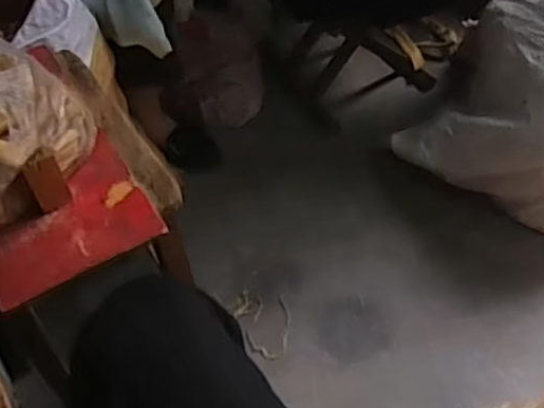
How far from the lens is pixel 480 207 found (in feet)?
4.005

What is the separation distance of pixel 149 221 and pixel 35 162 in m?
0.127

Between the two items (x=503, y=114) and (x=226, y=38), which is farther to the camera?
(x=226, y=38)

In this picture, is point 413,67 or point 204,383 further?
point 413,67

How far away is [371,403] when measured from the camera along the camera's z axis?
3.461ft

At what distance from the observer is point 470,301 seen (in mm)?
1134

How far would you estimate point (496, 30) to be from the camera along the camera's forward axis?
3.524 feet

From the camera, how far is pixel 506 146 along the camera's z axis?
3.556 ft

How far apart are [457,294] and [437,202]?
7.47 inches

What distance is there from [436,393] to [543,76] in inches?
20.69

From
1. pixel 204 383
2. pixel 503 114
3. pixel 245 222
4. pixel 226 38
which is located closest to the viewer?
pixel 204 383

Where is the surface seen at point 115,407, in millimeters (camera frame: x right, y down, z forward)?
(-102, 134, 481)

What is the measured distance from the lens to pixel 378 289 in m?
1.161

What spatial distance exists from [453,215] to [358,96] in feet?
1.248

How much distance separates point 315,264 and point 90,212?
0.547m

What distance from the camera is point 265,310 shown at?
1.168 metres

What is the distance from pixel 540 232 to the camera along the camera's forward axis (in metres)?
1.185

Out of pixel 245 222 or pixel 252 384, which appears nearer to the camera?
pixel 252 384

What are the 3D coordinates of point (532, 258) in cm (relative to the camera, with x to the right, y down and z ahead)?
(47.1, 9.9, 116.4)

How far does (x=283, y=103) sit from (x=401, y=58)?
11.43 inches

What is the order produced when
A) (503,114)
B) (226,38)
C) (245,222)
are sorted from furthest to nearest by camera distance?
(226,38) → (245,222) → (503,114)

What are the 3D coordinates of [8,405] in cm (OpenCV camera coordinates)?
(-21.6, 16.6, 61.5)

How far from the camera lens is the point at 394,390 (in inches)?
41.71
